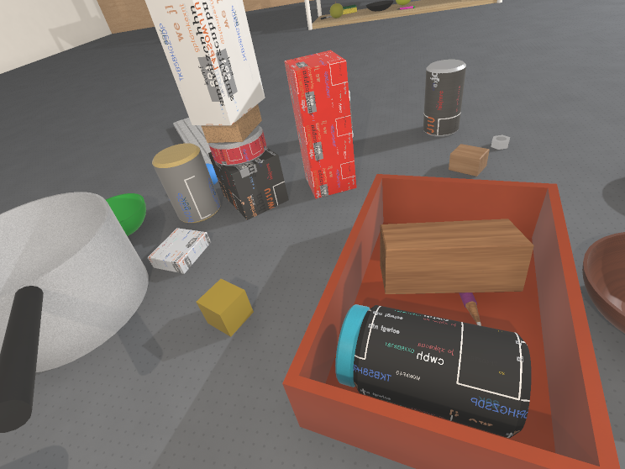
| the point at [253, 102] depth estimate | 50.8 centimetres. |
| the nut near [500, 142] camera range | 60.0 centimetres. |
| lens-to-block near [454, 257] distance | 33.7 centimetres. |
